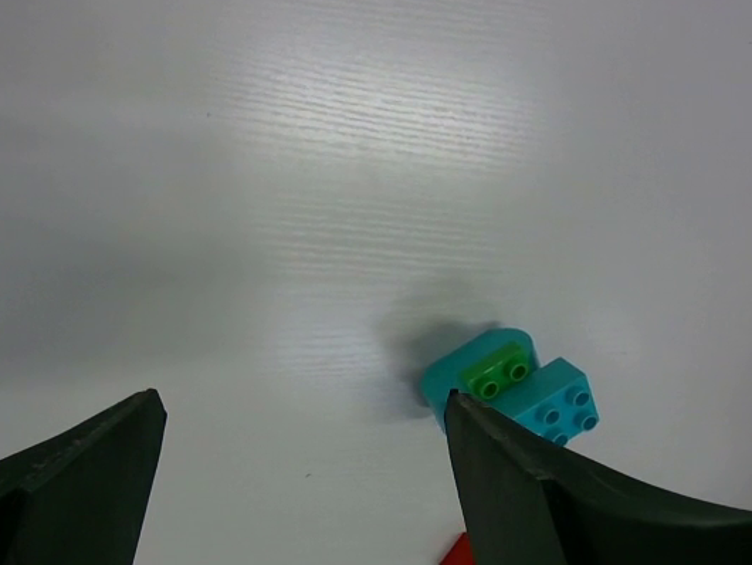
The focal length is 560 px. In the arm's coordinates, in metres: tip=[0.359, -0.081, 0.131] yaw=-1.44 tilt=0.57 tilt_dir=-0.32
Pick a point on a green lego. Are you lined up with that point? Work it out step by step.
Green lego: pixel (502, 368)
Where the gripper would land: (240, 283)
Offset right in the image: about 0.114 m
Offset up in the image: about -0.038 m
Image right, in the arm's axes = (cos(yaw), sin(yaw)) = (cos(-1.44), sin(-1.44)) = (0.130, -0.991)
Image up, in the arm's axes = (-sin(yaw), cos(yaw)) = (0.991, 0.130)
Move = offset right * image right + offset up * image up = 0.114 * (0.130, -0.991) + (-0.038) * (0.991, 0.130) = (-0.023, -0.118) m
Target = tip + move = (0.359, -0.081) + (-0.023, -0.118) = (0.336, -0.199) m
Distance to move = sqrt((-0.023)^2 + (-0.118)^2) = 0.120 m
Lined up (within 0.02 m)? 0.120 >= 0.02, so no
